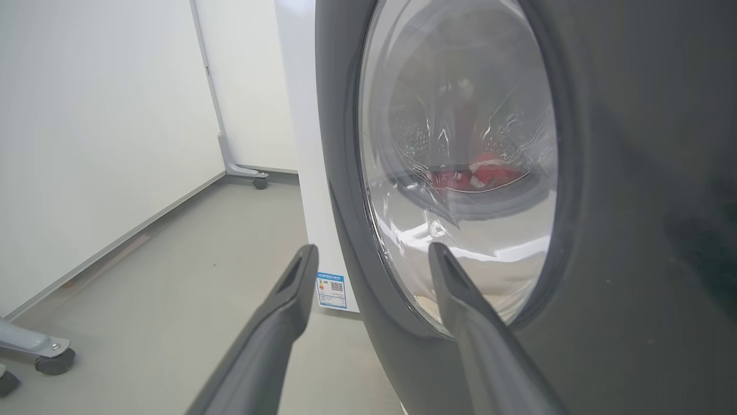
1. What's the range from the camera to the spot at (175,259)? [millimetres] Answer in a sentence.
The range from the camera to the spot at (175,259) is 657 mm.
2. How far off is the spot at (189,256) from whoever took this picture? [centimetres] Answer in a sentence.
The spot at (189,256) appears at a camera distance of 67 cm.
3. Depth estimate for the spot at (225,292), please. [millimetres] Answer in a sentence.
From the viewpoint of this photo, the spot at (225,292) is 617 mm away.
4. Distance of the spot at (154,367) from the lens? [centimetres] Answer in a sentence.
Looking through the camera, the spot at (154,367) is about 46 cm away.
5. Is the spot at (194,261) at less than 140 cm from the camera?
Yes
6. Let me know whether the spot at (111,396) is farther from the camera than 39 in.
No
